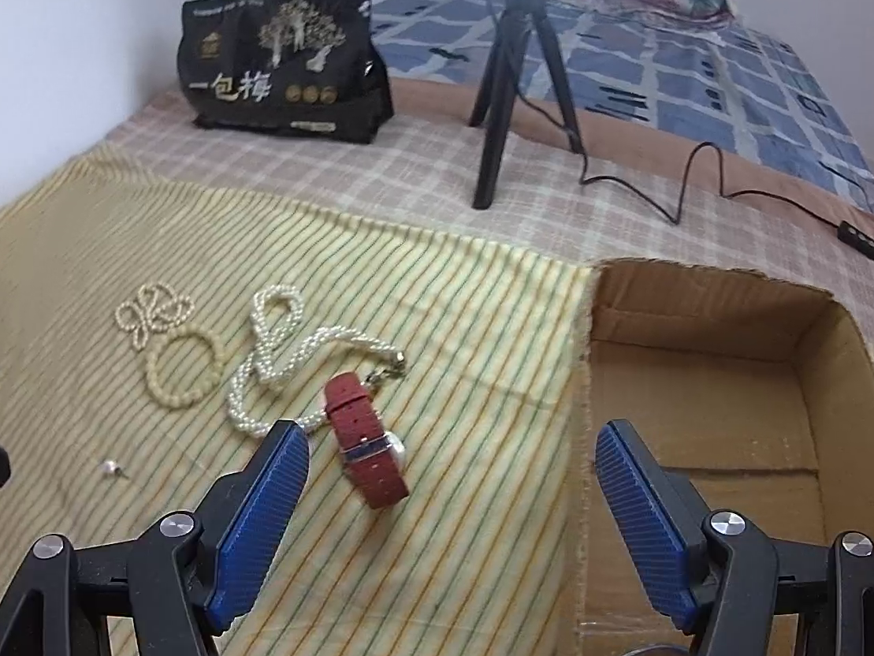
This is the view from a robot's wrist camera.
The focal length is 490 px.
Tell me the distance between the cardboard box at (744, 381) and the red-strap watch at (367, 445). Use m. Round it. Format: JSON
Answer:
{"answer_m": 0.22}
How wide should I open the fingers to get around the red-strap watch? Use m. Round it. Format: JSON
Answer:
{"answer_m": 0.02}
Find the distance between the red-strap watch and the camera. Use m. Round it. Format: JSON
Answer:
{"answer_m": 0.18}
